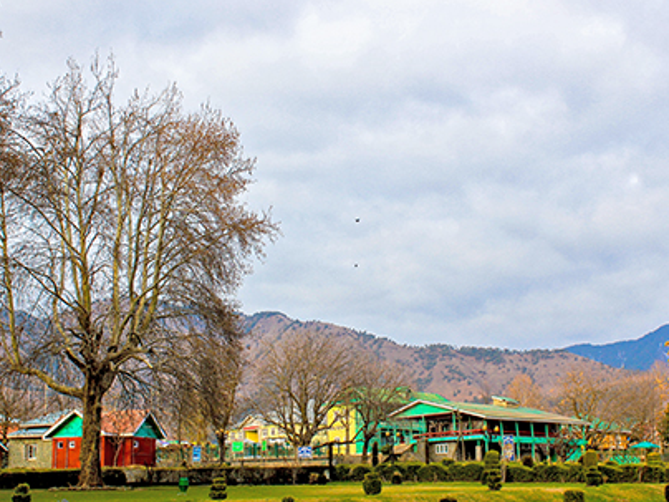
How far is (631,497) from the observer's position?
96.7ft

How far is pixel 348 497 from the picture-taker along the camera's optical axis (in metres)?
26.0

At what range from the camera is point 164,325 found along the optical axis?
33489 millimetres

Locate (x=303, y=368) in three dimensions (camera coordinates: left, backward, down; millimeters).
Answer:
(2926, -68600, 11341)

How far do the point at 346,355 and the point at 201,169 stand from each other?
141ft

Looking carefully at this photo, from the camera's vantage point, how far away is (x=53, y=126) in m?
31.8

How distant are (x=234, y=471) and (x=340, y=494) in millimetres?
16134

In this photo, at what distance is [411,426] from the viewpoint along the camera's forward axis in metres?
70.0

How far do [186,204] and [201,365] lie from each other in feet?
24.4

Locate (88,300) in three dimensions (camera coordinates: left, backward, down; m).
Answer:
(11.00, -32.60, 2.24)

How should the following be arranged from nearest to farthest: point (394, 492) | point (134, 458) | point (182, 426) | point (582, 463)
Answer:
point (394, 492), point (182, 426), point (582, 463), point (134, 458)

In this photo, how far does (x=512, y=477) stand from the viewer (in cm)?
4009

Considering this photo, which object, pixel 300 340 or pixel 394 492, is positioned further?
pixel 300 340

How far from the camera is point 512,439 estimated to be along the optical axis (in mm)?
52678

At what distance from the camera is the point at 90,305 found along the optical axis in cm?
3283

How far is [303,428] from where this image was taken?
65.8 meters

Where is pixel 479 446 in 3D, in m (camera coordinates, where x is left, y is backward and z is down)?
(-12.99, -62.72, 17.52)

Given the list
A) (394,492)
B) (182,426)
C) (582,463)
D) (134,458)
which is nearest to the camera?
(394,492)

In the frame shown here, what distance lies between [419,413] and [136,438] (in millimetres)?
26363

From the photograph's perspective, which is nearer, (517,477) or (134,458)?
(517,477)

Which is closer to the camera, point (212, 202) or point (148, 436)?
point (212, 202)

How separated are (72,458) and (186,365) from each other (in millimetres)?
33319

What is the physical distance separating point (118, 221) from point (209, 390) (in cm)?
933
